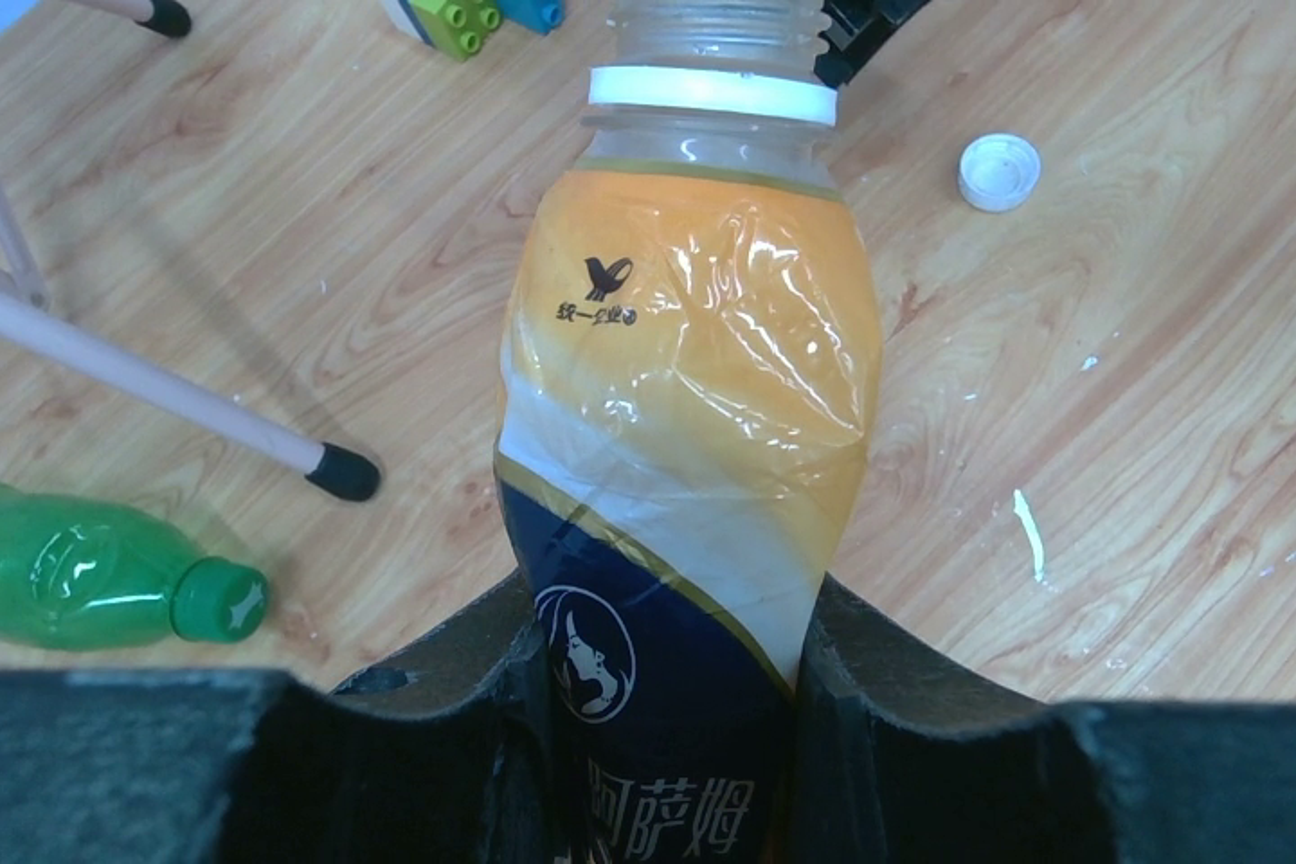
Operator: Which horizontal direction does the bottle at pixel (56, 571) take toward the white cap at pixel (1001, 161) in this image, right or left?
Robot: right
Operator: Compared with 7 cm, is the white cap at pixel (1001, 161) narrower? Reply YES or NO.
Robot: YES
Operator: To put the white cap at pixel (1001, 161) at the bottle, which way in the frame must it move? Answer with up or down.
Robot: down
